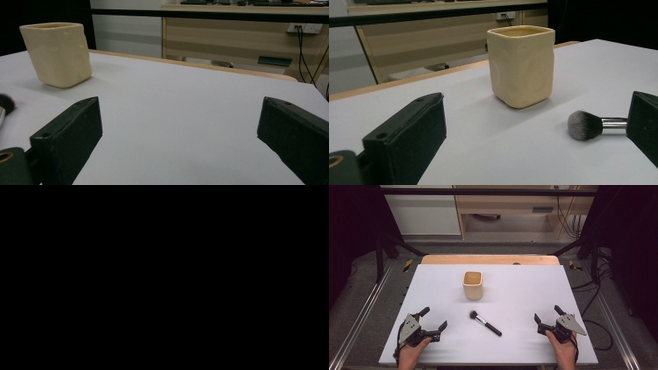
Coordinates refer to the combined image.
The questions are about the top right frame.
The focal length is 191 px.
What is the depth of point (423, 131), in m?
0.07
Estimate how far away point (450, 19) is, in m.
1.36
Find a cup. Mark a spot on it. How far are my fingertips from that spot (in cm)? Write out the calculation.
Where the fingertips would meet: pixel (531, 100), depth ≈ 11.4 cm
Cup: pixel (520, 64), depth ≈ 25.2 cm
Ahead = object depth - fingertip depth = 25.2 - 11.4 = 13.8 cm
Right of the fingertips ≈ -0.3 cm
Down from the fingertips ≈ -3.8 cm
Total distance = sqrt(ahead^2 + right^2 + down^2) = sqrt(13.8^2 + (-0.3)^2 + (-3.8)^2) = 14.3 cm
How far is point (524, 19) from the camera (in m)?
1.68
